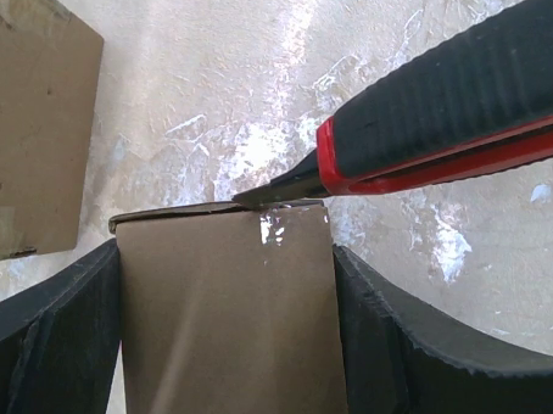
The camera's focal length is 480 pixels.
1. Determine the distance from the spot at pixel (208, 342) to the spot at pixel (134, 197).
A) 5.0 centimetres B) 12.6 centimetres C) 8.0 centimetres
B) 12.6 centimetres
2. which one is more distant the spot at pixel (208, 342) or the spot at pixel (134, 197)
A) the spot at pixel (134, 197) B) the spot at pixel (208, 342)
A) the spot at pixel (134, 197)
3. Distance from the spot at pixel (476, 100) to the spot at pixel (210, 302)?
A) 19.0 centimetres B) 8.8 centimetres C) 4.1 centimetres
B) 8.8 centimetres
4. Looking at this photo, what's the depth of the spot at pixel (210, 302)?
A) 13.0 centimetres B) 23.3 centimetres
A) 13.0 centimetres
